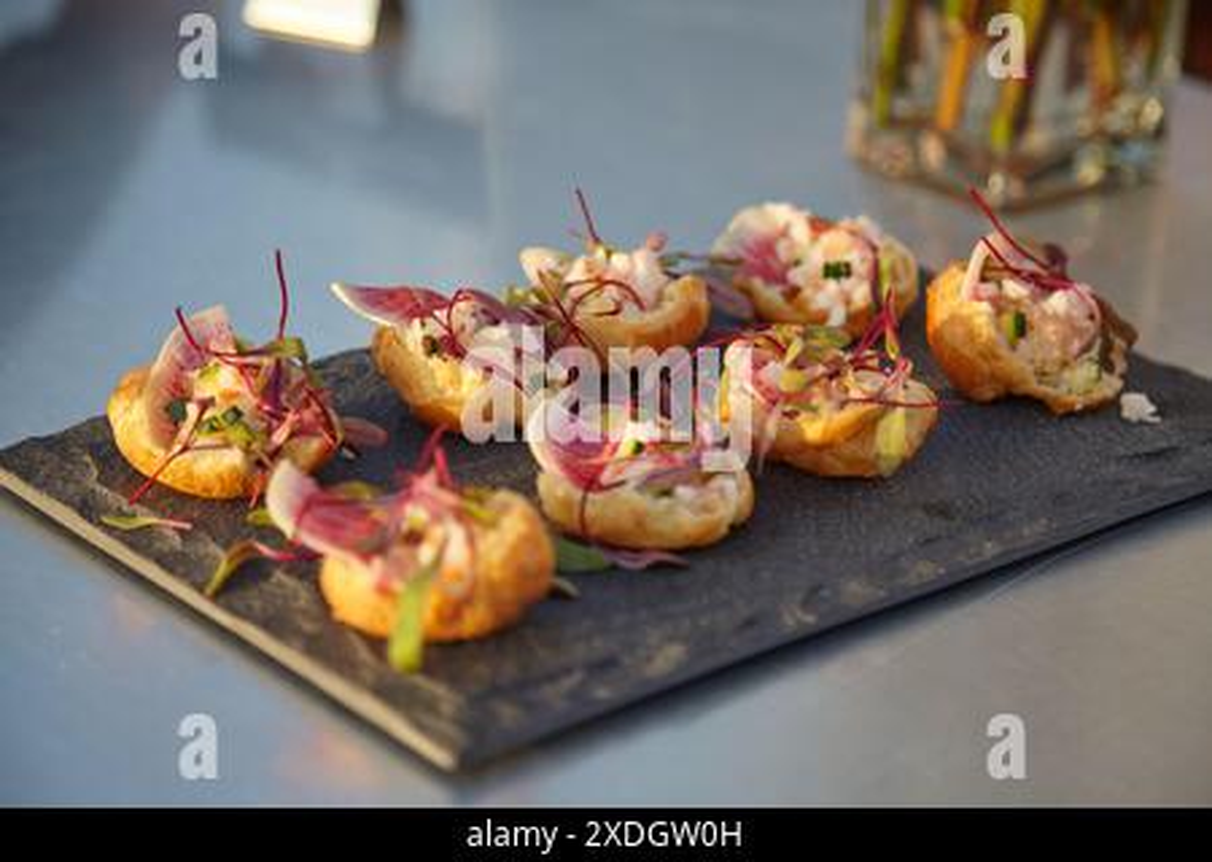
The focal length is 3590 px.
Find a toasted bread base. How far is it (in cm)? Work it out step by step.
Position in the image: (448, 593)
Endpoints: (335, 615), (553, 553)
Size in the image = sqrt((553 - 335)^2 + (615 - 553)^2) = 227 px
True size: about 5.1 cm
Depth = focal length * true size / size in the image = 3590 * 5.1 / 227 = 80.7 cm
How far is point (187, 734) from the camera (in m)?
0.795
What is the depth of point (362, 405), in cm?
94.5
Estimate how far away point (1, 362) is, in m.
1.000
